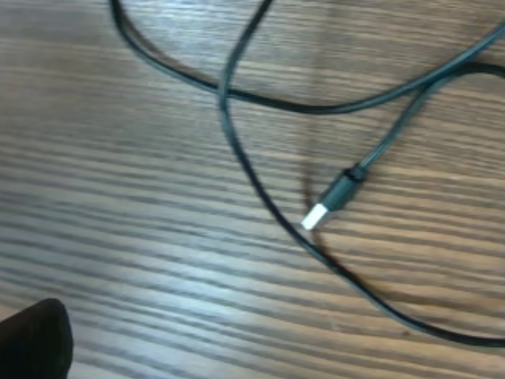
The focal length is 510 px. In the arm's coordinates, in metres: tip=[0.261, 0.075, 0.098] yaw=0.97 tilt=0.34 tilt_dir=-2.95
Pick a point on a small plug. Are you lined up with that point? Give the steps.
Small plug: pixel (344, 188)
Spot straight below the gripper: (390, 179)
Gap right in the picture ≈ -0.016 m
Gap up in the picture ≈ -0.002 m
Picture right, in the arm's axes = (cos(yaw), sin(yaw)) = (cos(0.97), sin(0.97)) = (0.565, 0.825)
Picture up, in the arm's axes = (-sin(yaw), cos(yaw)) = (-0.825, 0.565)
Move = gap right × picture right + gap up × picture up = -0.016 × (0.565, 0.825) + (-0.002) × (-0.825, 0.565) = (-0.007, -0.014) m
Target = tip + move = (0.261, 0.075) + (-0.007, -0.014) = (0.254, 0.061) m
Length of the move = √((-0.007)² + (-0.014)²) = 0.016 m
Lined up (within 0.02 m)? 0.016 < 0.02, so yes
